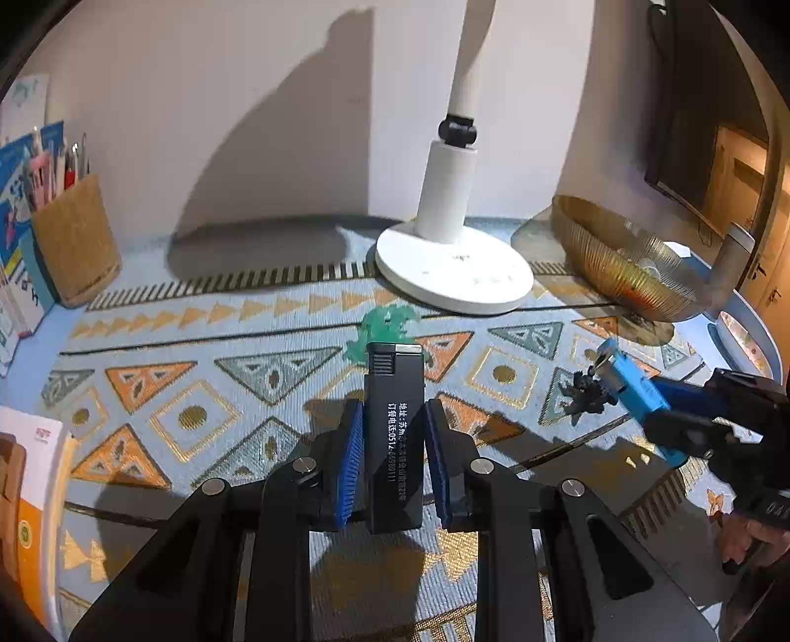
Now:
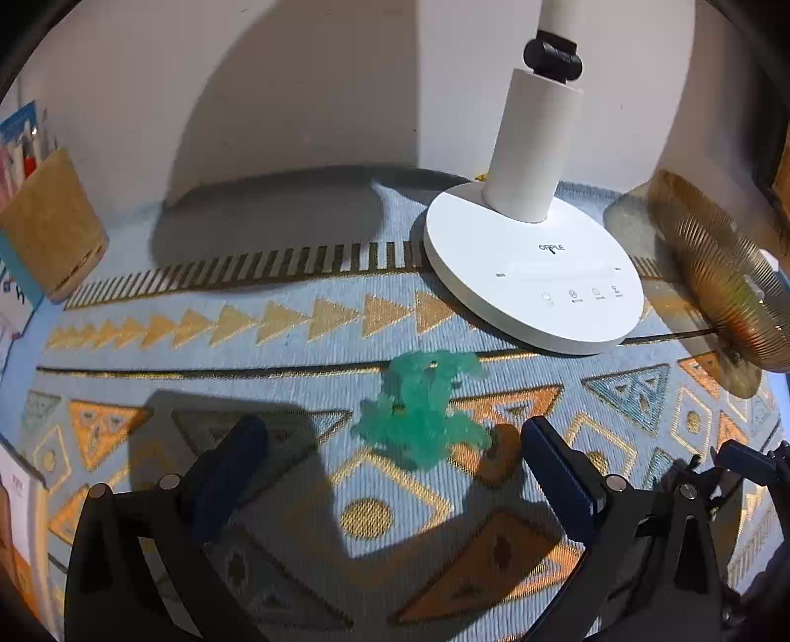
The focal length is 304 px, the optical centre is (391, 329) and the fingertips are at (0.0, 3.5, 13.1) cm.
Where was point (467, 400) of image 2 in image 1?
[411, 339]
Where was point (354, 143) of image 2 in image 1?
[323, 198]
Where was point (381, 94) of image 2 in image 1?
[343, 163]
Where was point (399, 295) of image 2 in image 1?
[363, 289]
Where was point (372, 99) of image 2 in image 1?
[337, 166]
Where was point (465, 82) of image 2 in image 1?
[401, 152]
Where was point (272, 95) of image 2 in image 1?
[267, 160]
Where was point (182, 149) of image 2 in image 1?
[194, 195]
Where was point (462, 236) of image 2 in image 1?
[400, 254]
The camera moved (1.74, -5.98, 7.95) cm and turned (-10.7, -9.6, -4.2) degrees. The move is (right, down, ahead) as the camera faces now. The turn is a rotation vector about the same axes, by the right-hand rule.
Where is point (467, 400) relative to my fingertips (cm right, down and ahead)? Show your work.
Same point in image 1: (411, 339)
Lens distortion: small
Without the rotation = (411, 339) rotated by (10.7, 9.6, 4.2) degrees = (465, 285)
Shift in y = 285 − 400 = -115 px
Pixels from centre = 285 − 329 = -44 px
Depth = (focal length × move down − pixels from centre × move ahead) ÷ shift = (304 × (-5.98) − (-44) × 7.95) ÷ (-115) = (-1817.92 − (-349.8)) ÷ (-115) = -1468.12 ÷ (-115) = 12.8 cm
Right of the camera = (x − centre x) × depth ÷ focal length = (467 − 391) × 12.8 ÷ 304 = 3.2 cm
Down from the camera = (y − centre y) × depth ÷ focal length = (400 − 329) × 12.8 ÷ 304 = 3.0 cm
From the fingertips = (right, down, depth) − fingertips = (3.2, 3.0, 12.8) − (0.0, 3.5, 13.1) = (3.2, -0.5, -0.3) cm
If I closed now, would that point be between the fingertips? maybe
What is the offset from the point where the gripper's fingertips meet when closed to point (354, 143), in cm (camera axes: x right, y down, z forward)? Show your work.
Same point in image 1: (323, 198)
Lens distortion: too large to triangulate
Depth ≈ 20.7 cm
Right of the camera ≈ -2.9 cm
Down from the camera ≈ -14.7 cm
From the fingertips = (right, down, depth) − fingertips = (-2.9, -14.7, 20.7) − (0.0, 3.5, 13.1) = (-2.9, -18.2, 7.6) cm
If I closed now, would that point be between the fingertips? no
